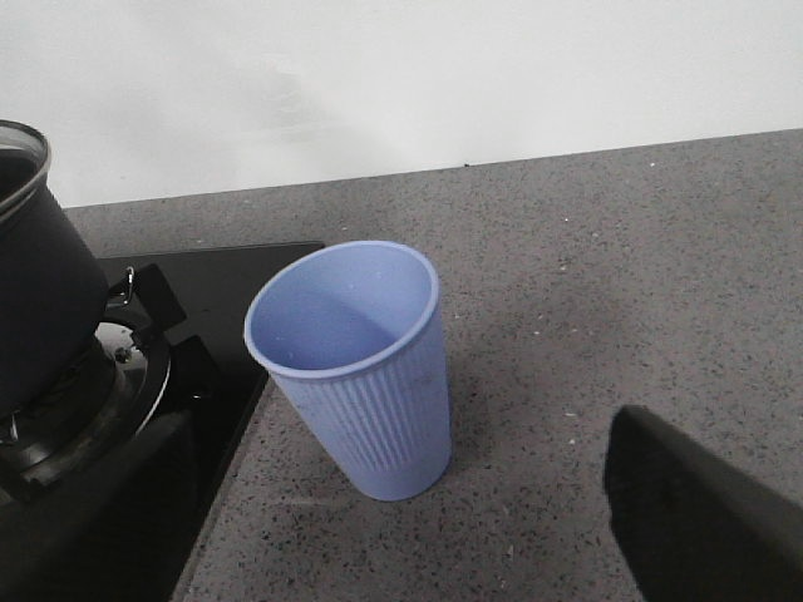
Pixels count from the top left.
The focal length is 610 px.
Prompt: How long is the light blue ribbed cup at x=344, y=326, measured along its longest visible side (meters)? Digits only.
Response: 0.113

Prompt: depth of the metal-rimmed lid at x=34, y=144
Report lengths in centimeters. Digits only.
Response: 33.8

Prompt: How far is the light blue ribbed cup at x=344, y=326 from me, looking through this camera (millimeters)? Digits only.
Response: 299

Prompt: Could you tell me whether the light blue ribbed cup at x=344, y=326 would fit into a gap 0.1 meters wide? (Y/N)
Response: Y.

